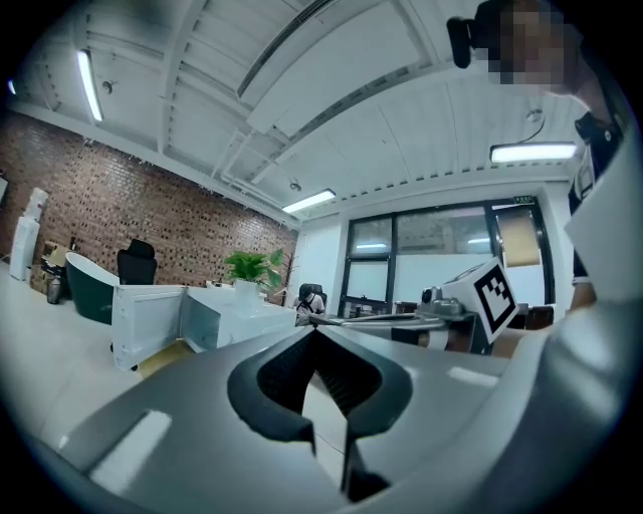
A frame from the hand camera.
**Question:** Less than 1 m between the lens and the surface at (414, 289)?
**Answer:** No

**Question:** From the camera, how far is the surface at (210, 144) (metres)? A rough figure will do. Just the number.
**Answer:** 1.8

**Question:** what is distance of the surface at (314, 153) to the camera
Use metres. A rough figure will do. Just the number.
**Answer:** 1.9

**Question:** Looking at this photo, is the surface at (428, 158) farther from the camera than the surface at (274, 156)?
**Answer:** No

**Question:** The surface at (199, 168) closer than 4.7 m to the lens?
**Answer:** Yes

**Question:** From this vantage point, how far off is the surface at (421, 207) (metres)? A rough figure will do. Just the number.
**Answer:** 2.2

